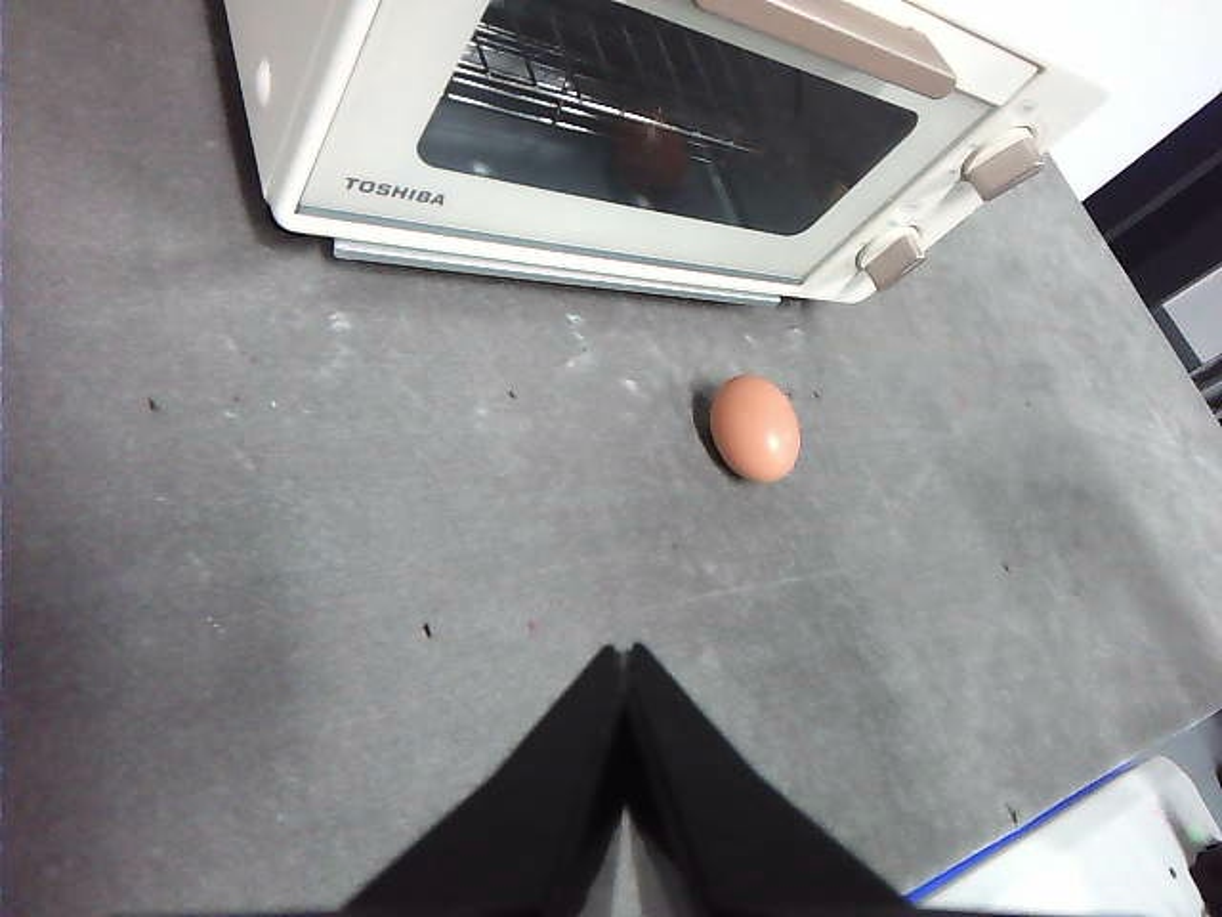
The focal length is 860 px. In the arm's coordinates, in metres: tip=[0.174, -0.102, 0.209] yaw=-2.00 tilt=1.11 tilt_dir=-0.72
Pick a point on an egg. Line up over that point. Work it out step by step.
Egg: at (755, 425)
Spot straight below the gripper: below the image
Gap right in the image ~ 0.165 m
Gap up in the image ~ 0.234 m
Image right, in the arm's axes = (cos(yaw), sin(yaw)) = (cos(-2.00), sin(-2.00)) = (-0.416, -0.909)
Image up, in the arm's axes = (-sin(yaw), cos(yaw)) = (0.909, -0.416)
Move = gap right * image right + gap up * image up = 0.165 * (-0.416, -0.909) + 0.234 * (0.909, -0.416) = (0.144, -0.247) m
Target = tip + move = (0.174, -0.102) + (0.144, -0.247) = (0.318, -0.349) m
Distance to move = sqrt(0.144**2 + (-0.247)**2) = 0.286 m
Lined up before the move (within 0.02 m)? 0.286 >= 0.02, so no
